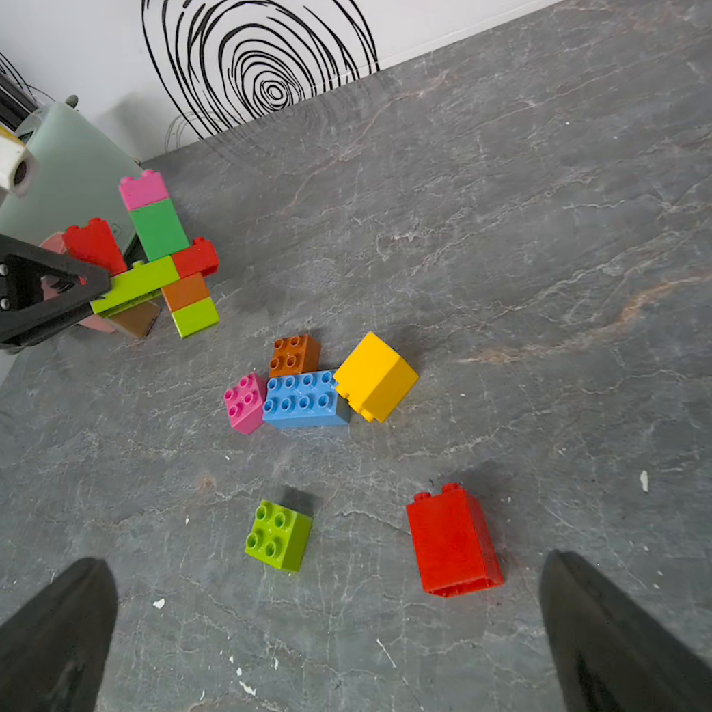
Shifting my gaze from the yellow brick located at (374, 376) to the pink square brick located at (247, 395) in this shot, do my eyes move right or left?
left
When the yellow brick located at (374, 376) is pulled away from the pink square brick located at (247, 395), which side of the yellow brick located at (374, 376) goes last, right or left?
left
